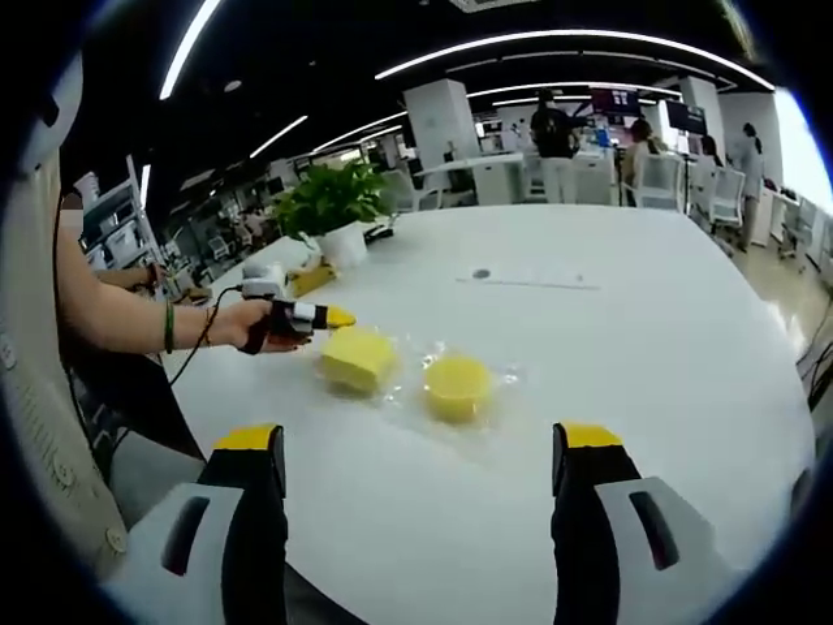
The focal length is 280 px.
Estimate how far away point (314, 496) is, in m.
0.246
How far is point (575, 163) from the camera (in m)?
2.213
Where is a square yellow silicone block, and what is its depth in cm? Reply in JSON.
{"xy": [357, 357], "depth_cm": 36.7}
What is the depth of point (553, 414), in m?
0.268
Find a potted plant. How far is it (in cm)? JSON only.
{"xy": [326, 208], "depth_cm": 65.5}
